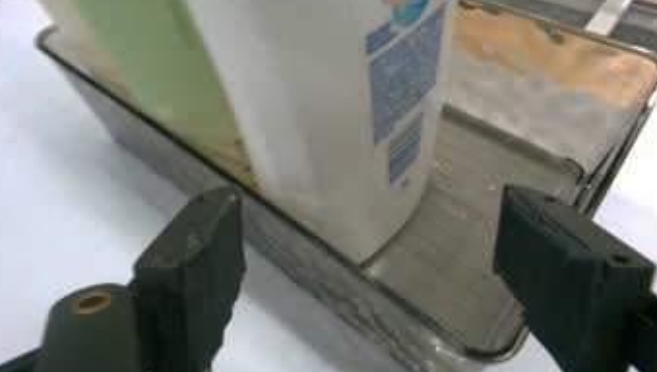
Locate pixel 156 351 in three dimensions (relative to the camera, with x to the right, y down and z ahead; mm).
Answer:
(-29, 28, 70)

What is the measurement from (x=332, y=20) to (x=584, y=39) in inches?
5.78

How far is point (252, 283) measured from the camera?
0.21m

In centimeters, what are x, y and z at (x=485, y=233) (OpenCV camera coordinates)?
(8.2, 2.5, 21.9)

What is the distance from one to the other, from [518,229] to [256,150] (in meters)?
0.08

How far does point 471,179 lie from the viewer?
0.779 ft

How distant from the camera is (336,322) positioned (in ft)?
0.65

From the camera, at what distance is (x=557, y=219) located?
0.277 ft

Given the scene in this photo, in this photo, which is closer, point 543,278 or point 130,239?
point 543,278

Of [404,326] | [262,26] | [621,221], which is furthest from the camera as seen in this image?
[621,221]

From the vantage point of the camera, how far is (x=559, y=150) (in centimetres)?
23.6

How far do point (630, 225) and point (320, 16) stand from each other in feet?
0.67

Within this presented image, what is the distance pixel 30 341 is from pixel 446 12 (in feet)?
0.78

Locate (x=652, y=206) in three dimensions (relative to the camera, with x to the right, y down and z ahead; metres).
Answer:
(0.171, 0.011, 0.218)

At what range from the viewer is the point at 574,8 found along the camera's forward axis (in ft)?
4.47

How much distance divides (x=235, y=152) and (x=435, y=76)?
0.09 m

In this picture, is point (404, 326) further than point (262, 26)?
Yes

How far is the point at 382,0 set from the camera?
10.9cm

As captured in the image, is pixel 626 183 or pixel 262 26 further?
pixel 626 183

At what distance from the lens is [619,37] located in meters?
1.25

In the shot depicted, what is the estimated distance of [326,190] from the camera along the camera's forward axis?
146 mm

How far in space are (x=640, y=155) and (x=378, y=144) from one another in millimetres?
184

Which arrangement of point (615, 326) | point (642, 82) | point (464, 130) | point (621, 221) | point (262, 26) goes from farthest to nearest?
point (464, 130), point (621, 221), point (642, 82), point (262, 26), point (615, 326)
